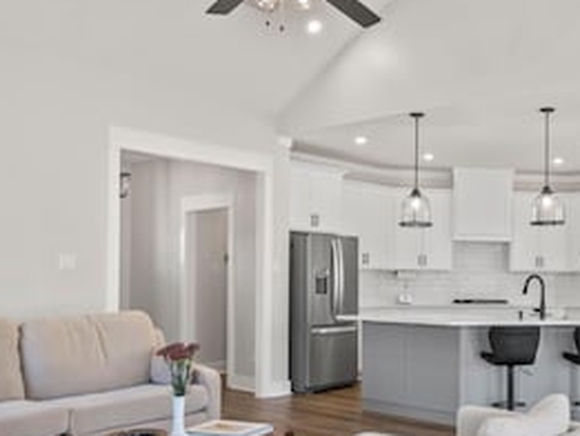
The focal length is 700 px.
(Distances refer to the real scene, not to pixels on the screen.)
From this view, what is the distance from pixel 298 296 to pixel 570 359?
305 cm

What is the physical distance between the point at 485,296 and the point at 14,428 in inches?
250

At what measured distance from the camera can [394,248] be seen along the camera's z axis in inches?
348

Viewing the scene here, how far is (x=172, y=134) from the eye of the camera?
6533 millimetres

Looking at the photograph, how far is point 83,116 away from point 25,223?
95cm

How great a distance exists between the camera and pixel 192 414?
16.0 ft

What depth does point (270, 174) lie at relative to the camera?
727cm

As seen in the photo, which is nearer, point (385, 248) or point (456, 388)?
point (456, 388)

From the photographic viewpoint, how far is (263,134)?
7.23 meters

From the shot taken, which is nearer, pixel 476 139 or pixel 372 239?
pixel 476 139

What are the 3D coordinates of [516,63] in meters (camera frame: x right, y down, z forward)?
(1.67, -1.14, 5.02)

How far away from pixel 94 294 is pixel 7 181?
1049 millimetres

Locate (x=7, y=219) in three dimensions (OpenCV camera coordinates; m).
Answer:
(-1.94, 0.03, 5.64)

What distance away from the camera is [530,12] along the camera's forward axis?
4964mm

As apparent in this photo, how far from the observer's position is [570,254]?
8.74 metres

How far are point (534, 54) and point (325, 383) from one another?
410 cm

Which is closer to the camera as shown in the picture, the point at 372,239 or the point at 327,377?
the point at 327,377

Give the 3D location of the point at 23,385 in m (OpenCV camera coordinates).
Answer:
(-1.64, 1.09, 4.93)

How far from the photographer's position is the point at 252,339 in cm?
772

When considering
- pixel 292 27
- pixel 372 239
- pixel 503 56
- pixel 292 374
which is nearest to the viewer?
pixel 503 56

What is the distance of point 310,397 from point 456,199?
320cm

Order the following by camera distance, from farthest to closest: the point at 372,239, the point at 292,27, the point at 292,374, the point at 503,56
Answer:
the point at 372,239
the point at 292,374
the point at 292,27
the point at 503,56

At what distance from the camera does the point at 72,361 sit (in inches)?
200
